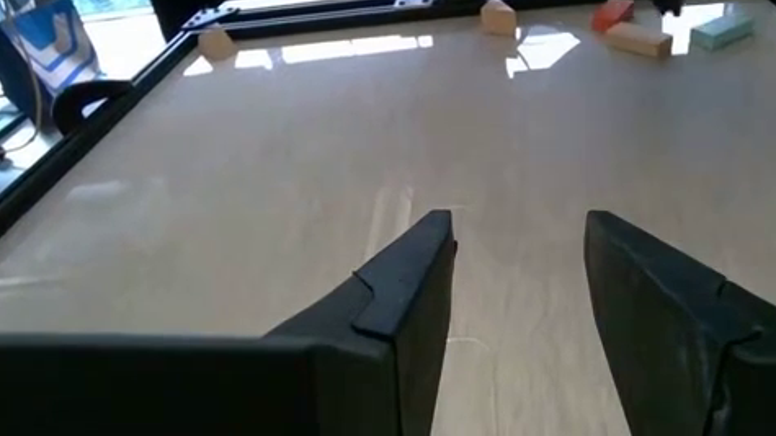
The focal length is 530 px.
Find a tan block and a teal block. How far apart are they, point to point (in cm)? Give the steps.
Tan block: at (634, 38), depth ≈ 53.4 cm
Teal block: at (729, 28), depth ≈ 53.3 cm
Offset in the image plane ≈ 9.7 cm
Depth offset = 53.4 - 53.3 = 0.1 cm
Distance = √(offset in the image plane² + depth offset²) = √(9.7² + 0.1²) = 9.7 cm
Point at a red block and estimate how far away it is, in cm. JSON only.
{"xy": [611, 13], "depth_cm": 58.2}
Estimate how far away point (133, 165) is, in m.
0.49
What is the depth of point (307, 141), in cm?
48.5
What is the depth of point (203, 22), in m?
0.73
